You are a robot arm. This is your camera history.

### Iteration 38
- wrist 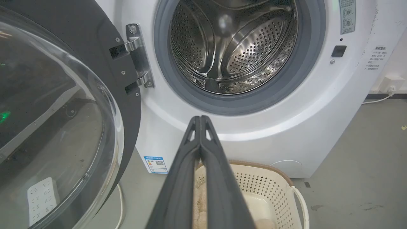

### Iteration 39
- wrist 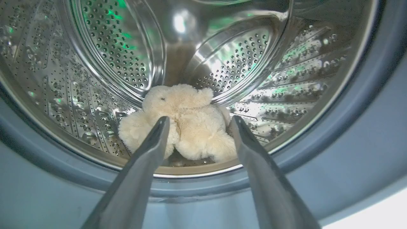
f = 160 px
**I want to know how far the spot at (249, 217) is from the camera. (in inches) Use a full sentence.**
The distance between the camera and the spot at (249, 217) comes out to 6.1 in.

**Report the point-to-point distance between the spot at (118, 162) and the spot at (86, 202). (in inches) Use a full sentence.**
Between the spot at (118, 162) and the spot at (86, 202), the distance is 2.0 in.

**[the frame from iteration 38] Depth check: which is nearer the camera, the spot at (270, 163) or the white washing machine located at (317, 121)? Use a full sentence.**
Out of the spot at (270, 163) and the white washing machine located at (317, 121), closest to the camera is the white washing machine located at (317, 121).

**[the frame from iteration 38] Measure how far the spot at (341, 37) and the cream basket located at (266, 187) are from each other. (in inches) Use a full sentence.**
Measured point to point, the spot at (341, 37) and the cream basket located at (266, 187) are 17.9 in apart.

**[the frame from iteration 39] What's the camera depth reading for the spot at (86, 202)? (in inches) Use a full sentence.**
The distance between the camera and the spot at (86, 202) comes out to 5.4 in.

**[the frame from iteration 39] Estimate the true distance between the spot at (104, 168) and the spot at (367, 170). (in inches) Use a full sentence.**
The spot at (104, 168) and the spot at (367, 170) are 9.7 in apart.

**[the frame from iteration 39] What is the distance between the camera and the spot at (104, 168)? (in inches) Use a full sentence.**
Relative to the camera, the spot at (104, 168) sits at a depth of 6.7 in.

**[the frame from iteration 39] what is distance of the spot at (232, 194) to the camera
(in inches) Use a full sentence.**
The z-distance from the camera to the spot at (232, 194) is 7.1 in.

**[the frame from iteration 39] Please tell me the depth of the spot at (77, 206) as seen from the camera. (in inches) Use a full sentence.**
Looking through the camera, the spot at (77, 206) is about 5.1 in away.

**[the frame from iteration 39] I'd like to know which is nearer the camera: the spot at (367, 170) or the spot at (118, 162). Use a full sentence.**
Comparing the spot at (367, 170) and the spot at (118, 162), the smaller distance from the camera belongs to the spot at (367, 170).

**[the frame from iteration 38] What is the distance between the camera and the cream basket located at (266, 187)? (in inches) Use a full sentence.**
The camera depth at the cream basket located at (266, 187) is 19.7 in.

